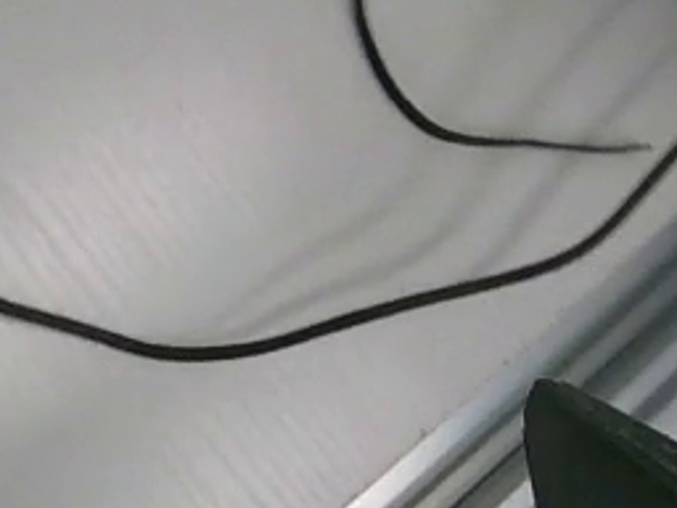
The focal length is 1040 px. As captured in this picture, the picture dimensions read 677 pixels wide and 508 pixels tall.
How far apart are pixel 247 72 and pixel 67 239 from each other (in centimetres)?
8.9

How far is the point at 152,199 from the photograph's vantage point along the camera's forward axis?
35.2 cm

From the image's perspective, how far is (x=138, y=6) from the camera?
0.356 metres

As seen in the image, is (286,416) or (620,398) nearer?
(286,416)

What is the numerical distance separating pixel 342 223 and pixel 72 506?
139 millimetres

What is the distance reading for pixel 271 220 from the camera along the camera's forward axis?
0.371 m

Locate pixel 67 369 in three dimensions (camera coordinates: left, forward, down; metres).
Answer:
(0.090, 0.335, 0.038)

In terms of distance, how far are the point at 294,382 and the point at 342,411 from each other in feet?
0.071

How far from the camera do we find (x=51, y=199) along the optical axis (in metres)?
0.337

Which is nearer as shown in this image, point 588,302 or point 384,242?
point 384,242

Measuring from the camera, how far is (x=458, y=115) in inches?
16.08

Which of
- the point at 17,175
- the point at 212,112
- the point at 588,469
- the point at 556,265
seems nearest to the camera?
the point at 588,469

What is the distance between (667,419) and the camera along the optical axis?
442mm

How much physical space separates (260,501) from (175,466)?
0.111 feet

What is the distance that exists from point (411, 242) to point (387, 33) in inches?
3.12

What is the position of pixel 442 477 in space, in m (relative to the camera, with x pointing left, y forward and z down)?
(-0.038, 0.393, 0.084)

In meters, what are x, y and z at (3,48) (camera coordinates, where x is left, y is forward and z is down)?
(0.110, 0.335, -0.068)

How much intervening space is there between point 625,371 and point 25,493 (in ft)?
0.804

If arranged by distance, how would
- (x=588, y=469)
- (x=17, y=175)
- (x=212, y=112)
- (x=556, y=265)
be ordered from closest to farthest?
(x=588, y=469), (x=17, y=175), (x=212, y=112), (x=556, y=265)

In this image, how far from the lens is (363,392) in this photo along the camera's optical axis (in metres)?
0.381

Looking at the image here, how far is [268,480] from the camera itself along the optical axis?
362 mm

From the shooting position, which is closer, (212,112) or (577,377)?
(212,112)

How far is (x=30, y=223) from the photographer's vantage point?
13.13 inches
